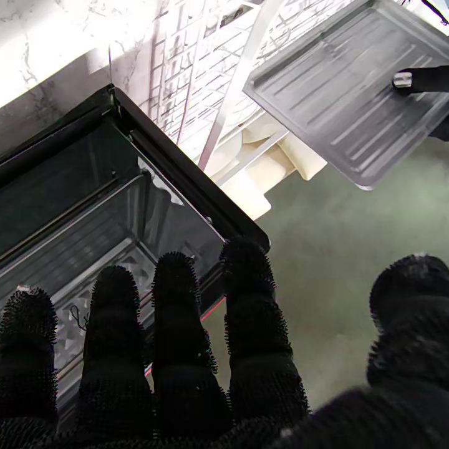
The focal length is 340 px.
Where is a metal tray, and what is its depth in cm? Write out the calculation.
Pixel: (320, 86)
Endpoints: (308, 32), (429, 133)
Apparent span = sqrt((429 - 308)^2 + (133 - 32)^2) = 158 px
Real span: about 16.8 cm
Depth = focal length * real span / apparent span = 340 * 16.8 / 158 = 36.2 cm
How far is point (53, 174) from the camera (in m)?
0.280
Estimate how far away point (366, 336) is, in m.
0.695
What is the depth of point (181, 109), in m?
0.422
